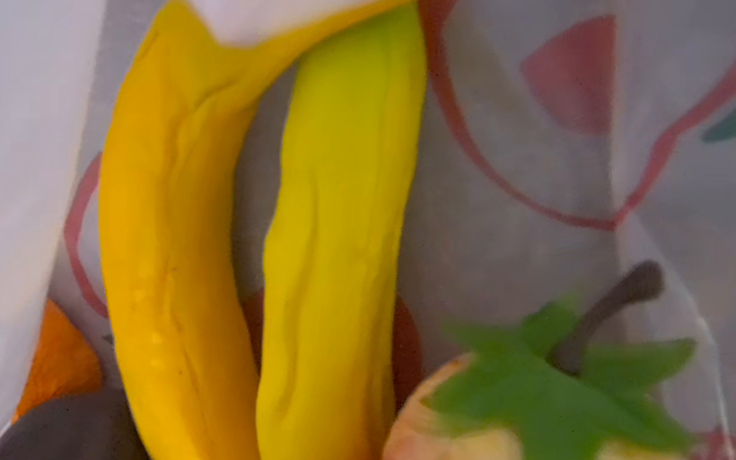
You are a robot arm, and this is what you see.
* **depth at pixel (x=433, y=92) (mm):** 128
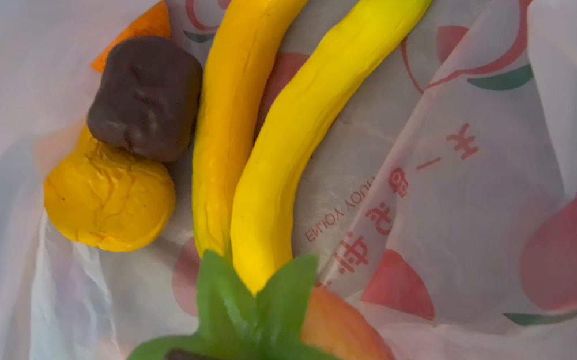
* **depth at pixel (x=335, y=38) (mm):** 176
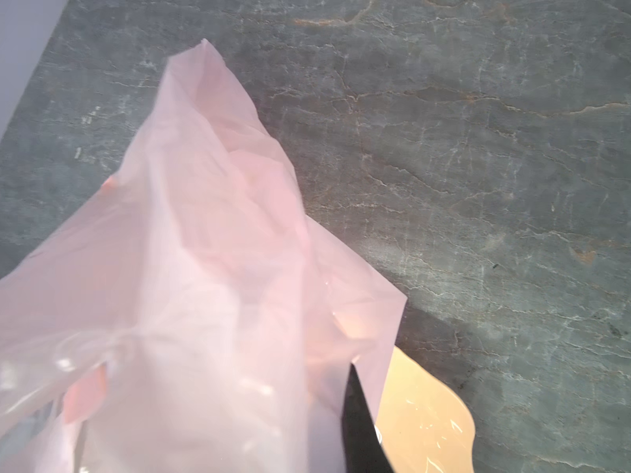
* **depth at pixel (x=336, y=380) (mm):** 84
